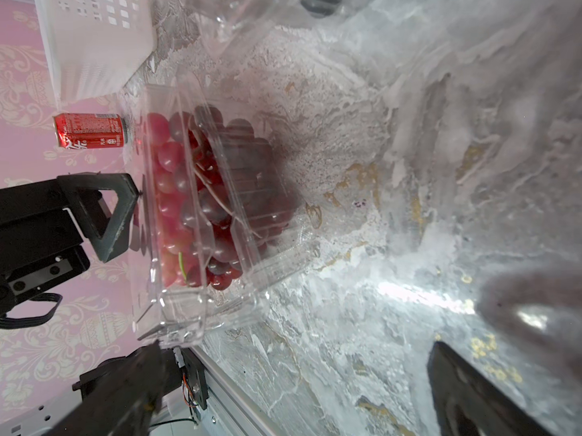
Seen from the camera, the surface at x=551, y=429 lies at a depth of 10 centimetres.
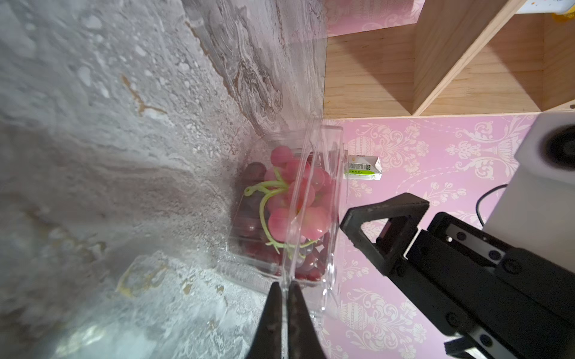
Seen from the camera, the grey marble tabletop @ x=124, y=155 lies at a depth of 8 centimetres.
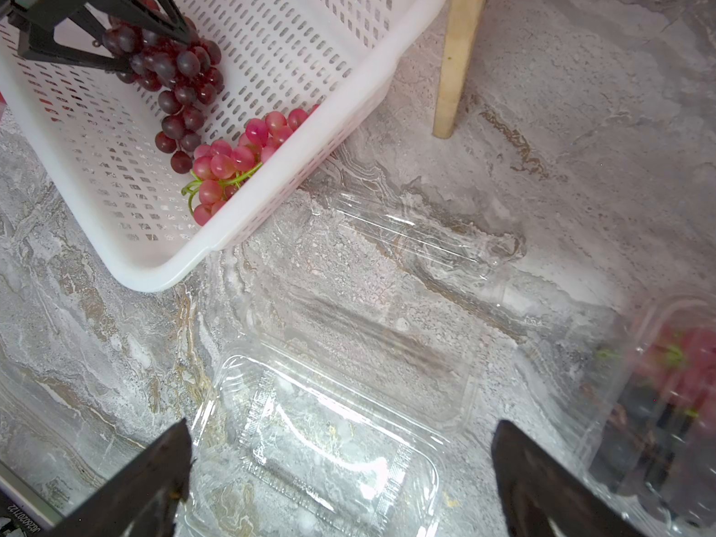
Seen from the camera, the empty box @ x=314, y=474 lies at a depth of 26 centimetres.
